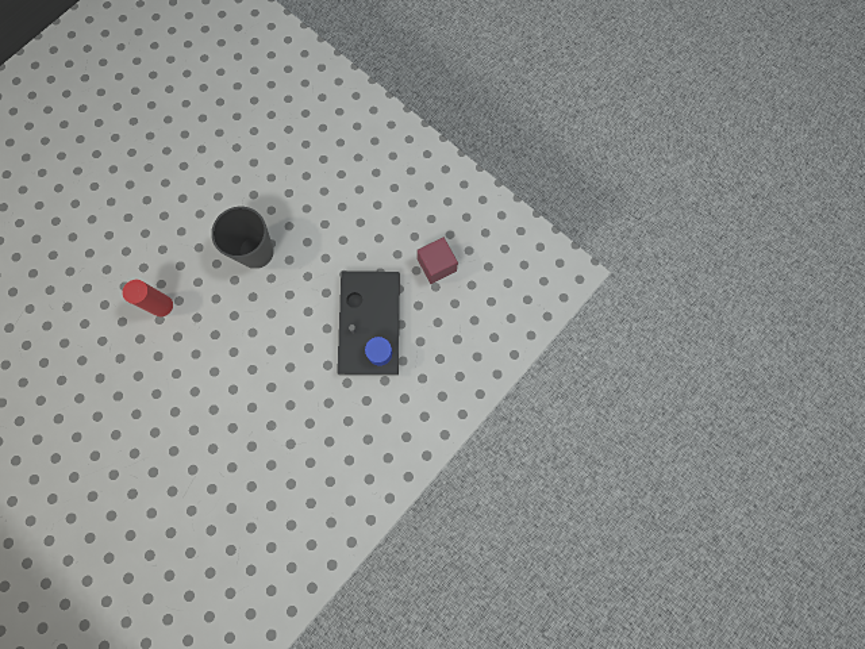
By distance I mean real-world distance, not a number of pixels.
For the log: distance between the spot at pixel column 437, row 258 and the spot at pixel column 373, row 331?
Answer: 13 centimeters
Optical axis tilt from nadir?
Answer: 12 degrees
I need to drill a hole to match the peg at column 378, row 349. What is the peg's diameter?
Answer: 3 centimeters
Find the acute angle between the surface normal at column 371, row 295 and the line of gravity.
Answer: 0 degrees
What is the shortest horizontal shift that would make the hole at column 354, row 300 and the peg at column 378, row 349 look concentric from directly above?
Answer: 8 centimeters
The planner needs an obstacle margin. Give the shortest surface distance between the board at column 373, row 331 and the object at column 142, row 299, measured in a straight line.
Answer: 23 centimeters
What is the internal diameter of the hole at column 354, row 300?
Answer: 2 centimeters
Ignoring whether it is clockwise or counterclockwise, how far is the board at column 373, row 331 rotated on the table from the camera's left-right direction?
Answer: 90 degrees
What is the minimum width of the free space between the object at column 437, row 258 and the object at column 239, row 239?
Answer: 19 centimeters
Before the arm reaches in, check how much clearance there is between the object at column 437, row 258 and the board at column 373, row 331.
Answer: 3 centimeters
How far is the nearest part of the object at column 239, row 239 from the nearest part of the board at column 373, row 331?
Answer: 10 centimeters
